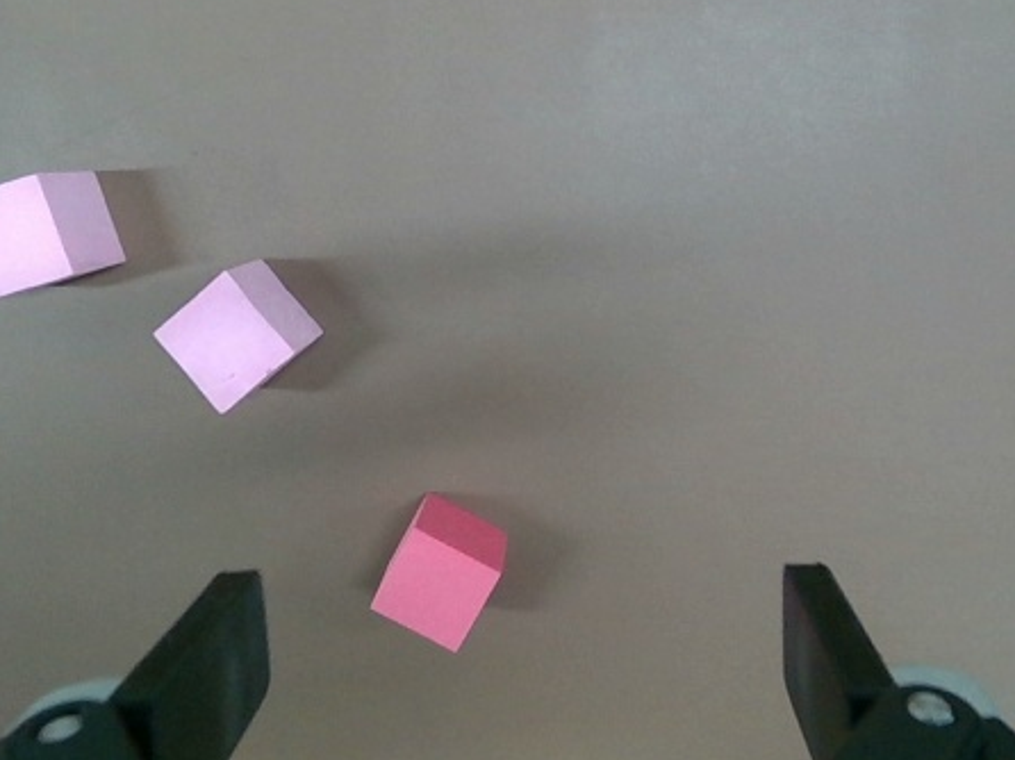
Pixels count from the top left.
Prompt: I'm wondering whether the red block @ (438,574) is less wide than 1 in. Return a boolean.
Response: False

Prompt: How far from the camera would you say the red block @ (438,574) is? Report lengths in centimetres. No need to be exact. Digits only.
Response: 53

